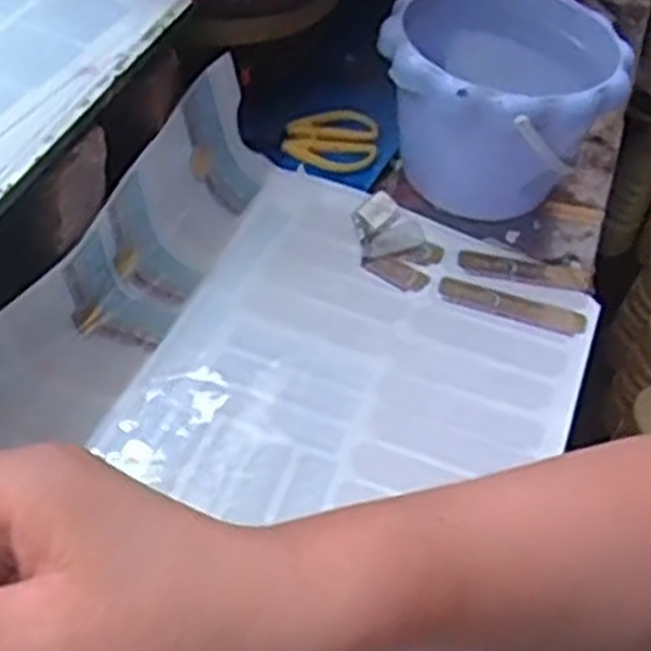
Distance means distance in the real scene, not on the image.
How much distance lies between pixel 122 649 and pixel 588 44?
514 millimetres

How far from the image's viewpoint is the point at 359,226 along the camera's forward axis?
640mm

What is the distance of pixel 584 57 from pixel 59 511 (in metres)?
0.501

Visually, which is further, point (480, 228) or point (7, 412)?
point (480, 228)

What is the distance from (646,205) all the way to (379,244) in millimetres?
894

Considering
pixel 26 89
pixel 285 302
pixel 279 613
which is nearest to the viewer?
pixel 279 613

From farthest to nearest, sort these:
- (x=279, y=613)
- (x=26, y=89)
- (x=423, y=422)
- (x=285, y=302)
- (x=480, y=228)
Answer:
(x=480, y=228)
(x=285, y=302)
(x=423, y=422)
(x=26, y=89)
(x=279, y=613)

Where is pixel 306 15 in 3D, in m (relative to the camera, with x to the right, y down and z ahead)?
(-0.012, -0.210, 0.666)

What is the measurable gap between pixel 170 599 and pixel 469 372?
31.2 centimetres

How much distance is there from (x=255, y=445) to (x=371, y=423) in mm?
65

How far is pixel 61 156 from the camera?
48.4 centimetres

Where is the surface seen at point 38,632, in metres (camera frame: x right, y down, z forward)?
(-0.080, 0.085, 0.272)

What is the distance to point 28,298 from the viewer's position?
1.647 ft

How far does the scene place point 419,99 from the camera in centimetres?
58.4

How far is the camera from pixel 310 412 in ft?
1.747

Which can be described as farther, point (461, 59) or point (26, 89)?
point (461, 59)

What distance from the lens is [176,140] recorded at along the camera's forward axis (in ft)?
1.898

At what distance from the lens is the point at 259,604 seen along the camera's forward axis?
0.936 ft

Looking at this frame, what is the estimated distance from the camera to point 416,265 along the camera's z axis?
2.038ft

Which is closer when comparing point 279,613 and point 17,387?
point 279,613

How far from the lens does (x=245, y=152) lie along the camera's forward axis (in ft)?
2.113

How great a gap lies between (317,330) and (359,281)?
0.054 m

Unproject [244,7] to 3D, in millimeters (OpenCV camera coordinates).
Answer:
(-50, -199, 618)
